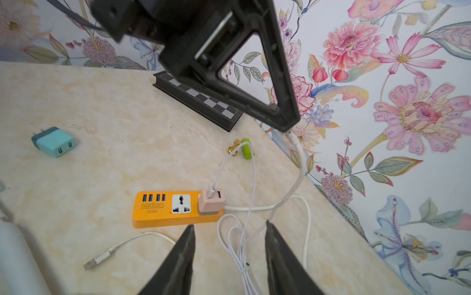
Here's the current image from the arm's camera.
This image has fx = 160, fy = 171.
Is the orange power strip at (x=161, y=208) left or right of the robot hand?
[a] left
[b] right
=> [a] left
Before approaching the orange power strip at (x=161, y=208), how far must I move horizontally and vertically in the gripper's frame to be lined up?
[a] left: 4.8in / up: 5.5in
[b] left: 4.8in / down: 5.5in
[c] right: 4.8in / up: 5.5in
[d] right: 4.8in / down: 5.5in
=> [b] left: 4.8in / down: 5.5in
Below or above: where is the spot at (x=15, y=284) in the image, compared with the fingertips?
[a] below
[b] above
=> [a] below
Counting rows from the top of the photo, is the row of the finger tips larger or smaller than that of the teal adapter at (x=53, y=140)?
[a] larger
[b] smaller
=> [a] larger
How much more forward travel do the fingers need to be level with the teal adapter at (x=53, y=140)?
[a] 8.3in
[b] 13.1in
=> [a] 8.3in
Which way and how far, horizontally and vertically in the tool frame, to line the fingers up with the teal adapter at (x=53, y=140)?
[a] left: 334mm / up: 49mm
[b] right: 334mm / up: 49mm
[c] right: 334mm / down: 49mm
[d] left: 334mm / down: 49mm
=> [d] left: 334mm / down: 49mm
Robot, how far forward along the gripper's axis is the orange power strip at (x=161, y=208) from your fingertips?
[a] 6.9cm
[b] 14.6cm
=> [b] 14.6cm
